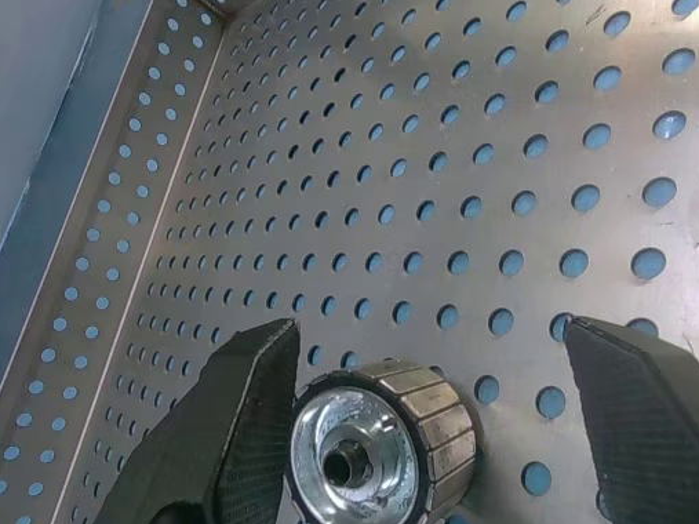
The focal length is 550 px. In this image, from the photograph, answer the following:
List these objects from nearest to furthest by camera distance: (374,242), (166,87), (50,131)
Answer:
1. (374,242)
2. (166,87)
3. (50,131)

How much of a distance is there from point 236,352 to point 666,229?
9.1 centimetres

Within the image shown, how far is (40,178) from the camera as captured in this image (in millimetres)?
507

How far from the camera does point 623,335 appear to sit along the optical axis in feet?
0.304

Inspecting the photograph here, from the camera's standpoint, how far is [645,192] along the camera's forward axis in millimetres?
118

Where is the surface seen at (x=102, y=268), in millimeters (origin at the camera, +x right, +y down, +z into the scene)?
(-125, 4, 280)

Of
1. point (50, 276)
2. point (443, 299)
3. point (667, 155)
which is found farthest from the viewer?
point (50, 276)

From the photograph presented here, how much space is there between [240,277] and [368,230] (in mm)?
68

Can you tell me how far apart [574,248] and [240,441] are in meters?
0.091

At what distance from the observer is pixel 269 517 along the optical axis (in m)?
0.084

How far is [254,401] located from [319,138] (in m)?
0.159

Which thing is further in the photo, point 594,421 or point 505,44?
point 505,44

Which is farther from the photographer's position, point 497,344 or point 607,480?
point 497,344

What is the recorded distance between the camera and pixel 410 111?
186 millimetres

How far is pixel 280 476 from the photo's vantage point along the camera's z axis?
94 mm

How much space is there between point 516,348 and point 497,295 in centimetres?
1.5

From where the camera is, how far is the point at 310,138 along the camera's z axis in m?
0.224

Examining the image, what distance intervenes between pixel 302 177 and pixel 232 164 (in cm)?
6.1

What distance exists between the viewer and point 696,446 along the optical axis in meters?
0.062

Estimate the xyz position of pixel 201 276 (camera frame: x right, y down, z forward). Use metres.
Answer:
(-0.065, 0.007, 0.243)

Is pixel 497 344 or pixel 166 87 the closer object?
pixel 497 344

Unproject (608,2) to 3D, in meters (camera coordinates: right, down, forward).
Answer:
(0.069, -0.069, 0.144)

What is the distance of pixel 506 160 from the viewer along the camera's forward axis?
14.8 cm
